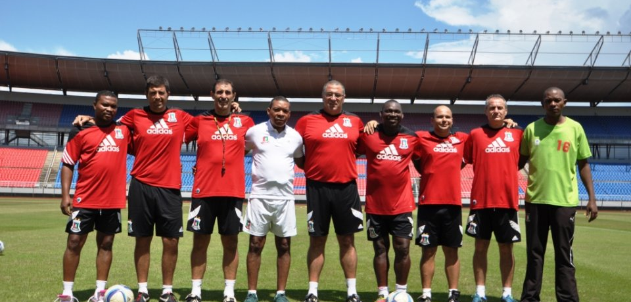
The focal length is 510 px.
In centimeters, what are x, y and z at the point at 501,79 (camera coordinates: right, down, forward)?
(1319, -509, 3606)

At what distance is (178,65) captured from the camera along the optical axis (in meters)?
36.1

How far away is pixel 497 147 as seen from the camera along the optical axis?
6039 millimetres

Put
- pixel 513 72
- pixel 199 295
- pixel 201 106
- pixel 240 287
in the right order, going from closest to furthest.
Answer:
pixel 199 295, pixel 240 287, pixel 513 72, pixel 201 106

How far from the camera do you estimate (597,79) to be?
3616 centimetres

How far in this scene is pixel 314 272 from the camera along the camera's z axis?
5.78 metres

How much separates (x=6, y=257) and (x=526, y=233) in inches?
328

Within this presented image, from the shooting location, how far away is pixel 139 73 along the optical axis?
1457 inches

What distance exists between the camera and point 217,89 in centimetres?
593

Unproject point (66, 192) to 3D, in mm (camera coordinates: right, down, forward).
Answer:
(-2815, 465, 5766)

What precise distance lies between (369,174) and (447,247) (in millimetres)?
1247

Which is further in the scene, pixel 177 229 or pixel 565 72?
pixel 565 72

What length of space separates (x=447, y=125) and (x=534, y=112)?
39.4 meters

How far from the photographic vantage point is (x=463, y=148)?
628cm

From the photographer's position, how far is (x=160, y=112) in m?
5.97

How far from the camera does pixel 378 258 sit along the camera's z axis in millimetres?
5828

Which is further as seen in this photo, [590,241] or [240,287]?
[590,241]

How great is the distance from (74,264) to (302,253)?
510 cm

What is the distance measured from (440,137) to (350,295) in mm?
2152

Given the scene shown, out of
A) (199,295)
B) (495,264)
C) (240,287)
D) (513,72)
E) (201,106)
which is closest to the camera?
(199,295)

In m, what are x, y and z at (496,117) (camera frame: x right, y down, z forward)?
(2.16, -0.40, 6.07)

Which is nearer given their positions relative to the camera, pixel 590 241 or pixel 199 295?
pixel 199 295

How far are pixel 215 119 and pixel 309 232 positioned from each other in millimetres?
1717
